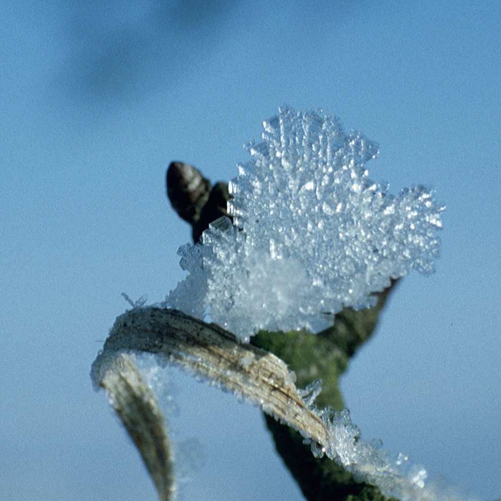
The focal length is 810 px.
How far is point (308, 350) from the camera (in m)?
0.10
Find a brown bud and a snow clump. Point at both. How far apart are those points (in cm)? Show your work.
Brown bud: pixel (186, 191), depth ≈ 8.1 cm
Snow clump: pixel (304, 232), depth ≈ 6.3 cm
Gap in the image plane ≈ 1.1 cm
Depth gap = 8.1 - 6.3 = 1.8 cm
Distance = √(gap in the image plane² + depth gap²) = √(1.1² + 1.8²) = 2.1 cm
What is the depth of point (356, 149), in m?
0.06
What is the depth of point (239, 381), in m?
0.06
